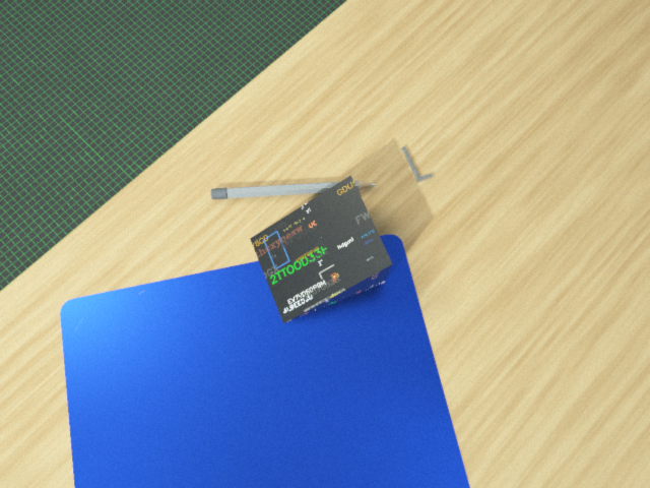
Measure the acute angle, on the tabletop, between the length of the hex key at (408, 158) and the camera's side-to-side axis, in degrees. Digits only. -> 68
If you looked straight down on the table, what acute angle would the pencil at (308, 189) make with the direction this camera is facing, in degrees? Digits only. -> 83
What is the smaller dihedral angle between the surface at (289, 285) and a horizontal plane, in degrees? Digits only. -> 31
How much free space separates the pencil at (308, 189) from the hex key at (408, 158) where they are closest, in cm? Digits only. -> 3
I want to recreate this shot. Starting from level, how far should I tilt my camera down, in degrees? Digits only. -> 72
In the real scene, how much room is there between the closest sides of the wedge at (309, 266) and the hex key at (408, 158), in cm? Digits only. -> 6
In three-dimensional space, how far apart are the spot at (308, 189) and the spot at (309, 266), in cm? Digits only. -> 7
